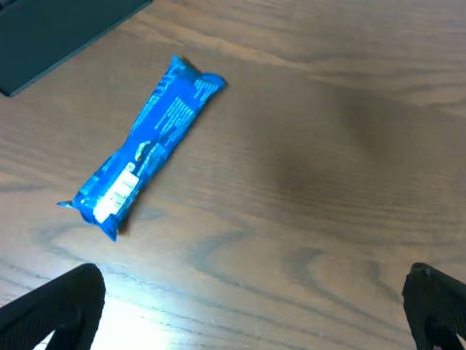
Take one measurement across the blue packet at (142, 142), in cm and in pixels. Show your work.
Real size ≈ 16.8 cm
Endpoints: (86, 222), (195, 69)
Size in the image = √((195 - 86)² + (222 - 69)²) = 188 px
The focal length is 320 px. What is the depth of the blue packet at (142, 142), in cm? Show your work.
Depth = focal length × real size / size in the image = 320 × 16.8 / 188 = 28.6 cm
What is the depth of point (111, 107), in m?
0.321
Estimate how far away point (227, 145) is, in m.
0.323
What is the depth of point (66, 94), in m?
0.320
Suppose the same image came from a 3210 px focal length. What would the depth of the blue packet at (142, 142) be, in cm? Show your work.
Depth = focal length × real size / size in the image = 3210 × 16.8 / 188 = 286.9 cm
